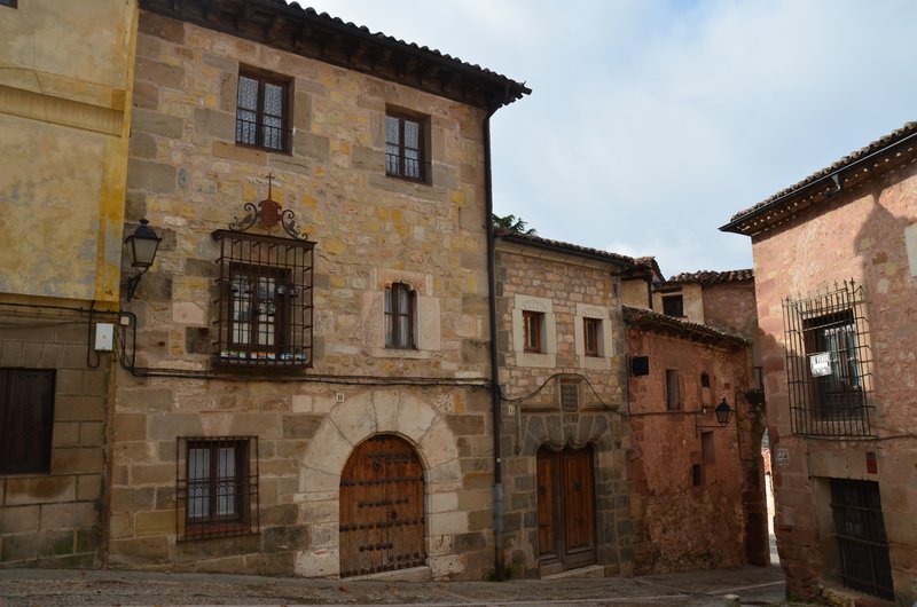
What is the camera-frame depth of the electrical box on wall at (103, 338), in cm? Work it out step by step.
Opposite edges: (104, 322), (104, 351)
True size across the line of sight ≈ 30.7 cm
Apparent size = 351 - 322 = 29 px
Focal length ≈ 760 px
Depth = focal length * true size / apparent size = 760 * 30.7 / 29 = 804.6 cm
